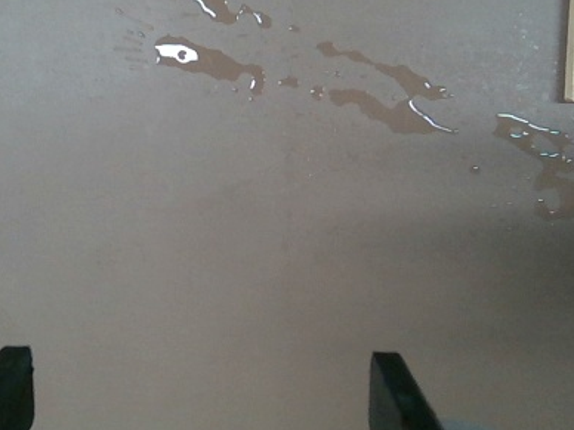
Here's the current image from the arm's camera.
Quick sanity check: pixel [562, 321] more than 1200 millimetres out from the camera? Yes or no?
No
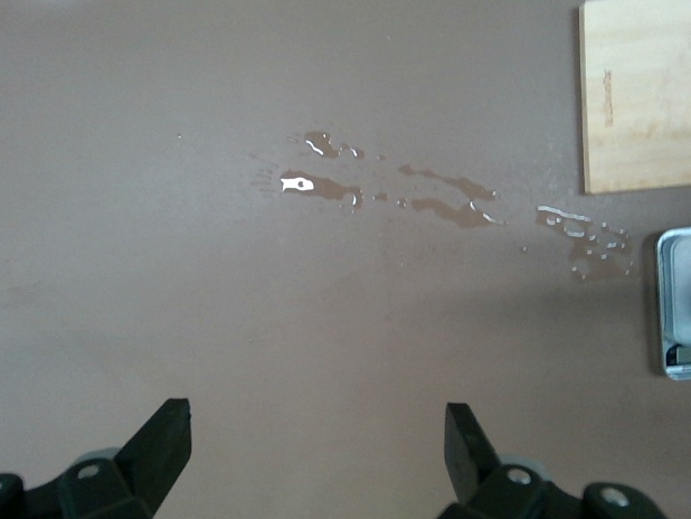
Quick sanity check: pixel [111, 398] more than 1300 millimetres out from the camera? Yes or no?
No
